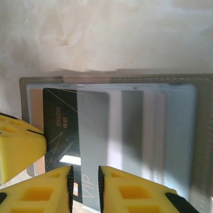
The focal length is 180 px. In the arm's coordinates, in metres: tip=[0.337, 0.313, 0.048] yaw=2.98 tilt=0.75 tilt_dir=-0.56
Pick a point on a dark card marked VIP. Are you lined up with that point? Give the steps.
Dark card marked VIP: at (59, 124)
Where the gripper would land if lowered straight down: (111, 158)
Gap right in the image ≈ -0.041 m
Gap up in the image ≈ 0.016 m
Image right, in the arm's axes = (cos(yaw), sin(yaw)) = (cos(2.98), sin(2.98)) = (-0.987, 0.161)
Image up, in the arm's axes = (-sin(yaw), cos(yaw)) = (-0.161, -0.987)
Move = gap right × image right + gap up × image up = -0.041 × (-0.987, 0.161) + 0.016 × (-0.161, -0.987) = (0.038, -0.022) m
Target = tip + move = (0.337, 0.313) + (0.038, -0.022) = (0.375, 0.291) m
Distance to move = √(0.038² + (-0.022)²) = 0.044 m
Lined up (within 0.02 m)? 0.044 ≥ 0.02, so no
